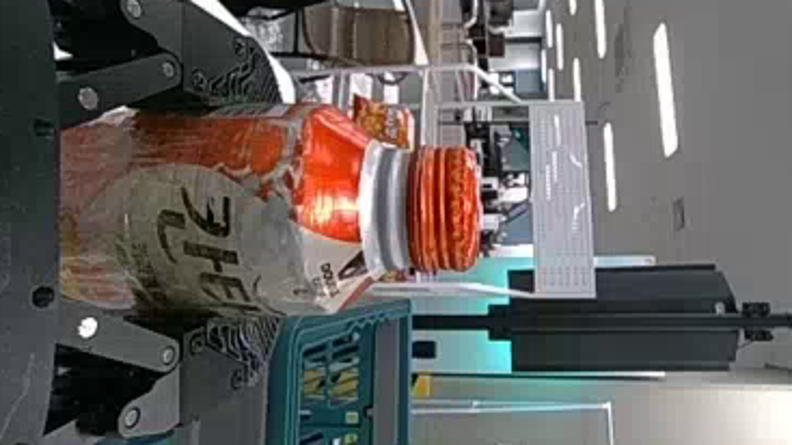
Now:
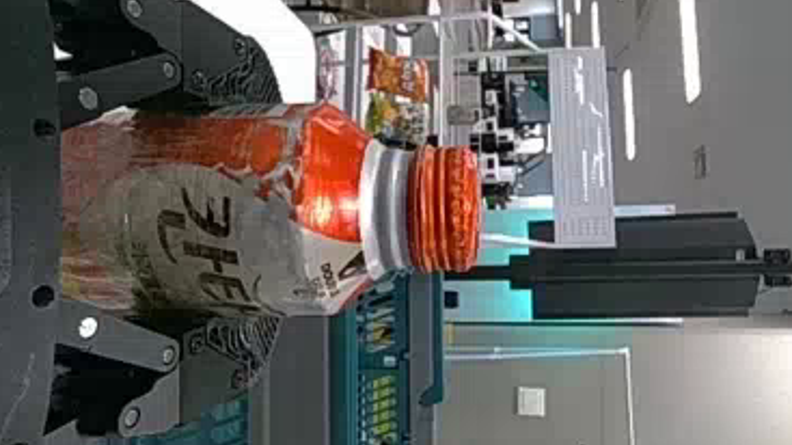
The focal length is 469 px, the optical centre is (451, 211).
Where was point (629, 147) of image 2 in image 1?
[610, 199]
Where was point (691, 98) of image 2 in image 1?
[669, 152]
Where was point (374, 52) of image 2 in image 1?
[358, 99]
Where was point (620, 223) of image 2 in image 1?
[601, 273]
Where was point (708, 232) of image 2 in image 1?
[688, 284]
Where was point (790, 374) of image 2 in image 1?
[775, 433]
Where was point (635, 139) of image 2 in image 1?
[616, 191]
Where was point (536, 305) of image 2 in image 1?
[515, 357]
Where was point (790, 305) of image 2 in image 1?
[772, 360]
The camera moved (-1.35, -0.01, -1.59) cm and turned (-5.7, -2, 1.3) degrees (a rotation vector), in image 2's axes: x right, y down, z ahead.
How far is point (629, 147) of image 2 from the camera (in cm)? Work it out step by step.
Same point in image 1: (610, 199)
Lens distortion: small
With the camera's turn undone = (610, 199) rotated by (5.7, 2, -1.3) degrees = (629, 148)
Parallax in y = 148 - 147 = 1 px, too small to triangulate
Depth ≈ 598.0 cm
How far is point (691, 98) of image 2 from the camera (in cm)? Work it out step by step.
Same point in image 1: (669, 152)
Lens distortion: small
With the camera's turn undone = (669, 152) rotated by (5.7, 2, -1.3) degrees = (692, 97)
Parallax in x = 692 - 691 = 1 px, too small to triangulate
Depth ≈ 409.1 cm
